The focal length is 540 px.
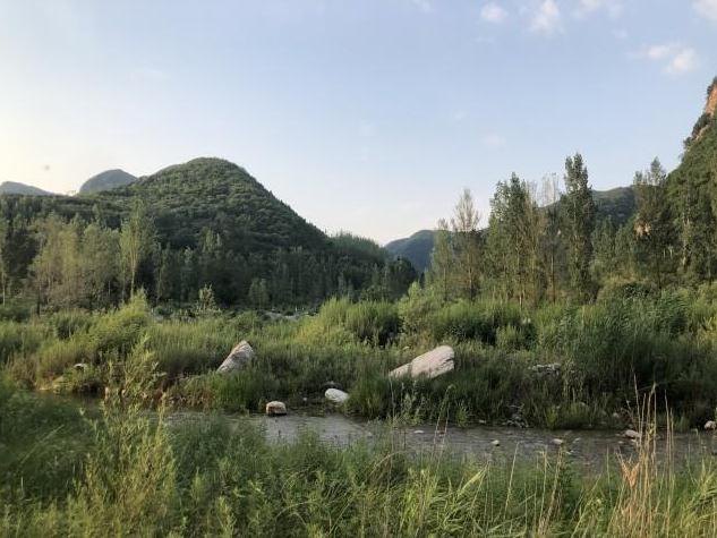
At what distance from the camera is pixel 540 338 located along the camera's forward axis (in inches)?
360

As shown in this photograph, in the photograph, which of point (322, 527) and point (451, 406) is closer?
point (322, 527)

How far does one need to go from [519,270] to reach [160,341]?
17.8m

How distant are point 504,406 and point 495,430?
27.8 inches

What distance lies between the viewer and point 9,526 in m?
2.19

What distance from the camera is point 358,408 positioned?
706 centimetres

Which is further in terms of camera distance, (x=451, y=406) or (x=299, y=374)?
(x=299, y=374)

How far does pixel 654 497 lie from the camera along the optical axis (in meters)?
3.23

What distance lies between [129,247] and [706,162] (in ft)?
125

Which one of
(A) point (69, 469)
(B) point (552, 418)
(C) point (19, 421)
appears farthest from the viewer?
(B) point (552, 418)

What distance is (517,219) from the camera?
2402cm

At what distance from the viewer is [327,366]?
8500mm

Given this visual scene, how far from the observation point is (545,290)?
23093 mm

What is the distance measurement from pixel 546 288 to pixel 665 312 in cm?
1331

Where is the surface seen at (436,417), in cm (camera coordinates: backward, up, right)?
(-672, -184, 97)

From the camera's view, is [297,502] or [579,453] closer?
[297,502]

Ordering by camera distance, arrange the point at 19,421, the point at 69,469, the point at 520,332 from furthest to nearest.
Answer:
the point at 520,332 > the point at 19,421 > the point at 69,469

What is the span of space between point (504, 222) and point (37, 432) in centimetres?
2394

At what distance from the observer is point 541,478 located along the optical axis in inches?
139

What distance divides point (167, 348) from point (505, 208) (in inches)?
830

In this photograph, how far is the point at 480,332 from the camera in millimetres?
11070

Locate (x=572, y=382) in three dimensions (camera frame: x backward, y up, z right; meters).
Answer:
(-7.24, -1.51, 2.86)

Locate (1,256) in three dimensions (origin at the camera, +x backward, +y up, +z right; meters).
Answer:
(-32.35, 0.74, -21.29)
